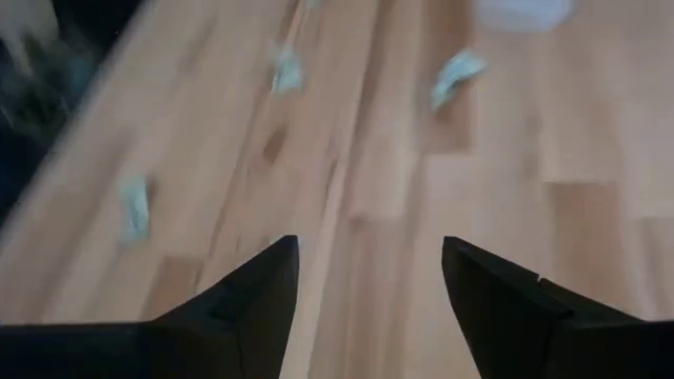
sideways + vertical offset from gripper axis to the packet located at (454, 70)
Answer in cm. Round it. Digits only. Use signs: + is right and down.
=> 8, -5
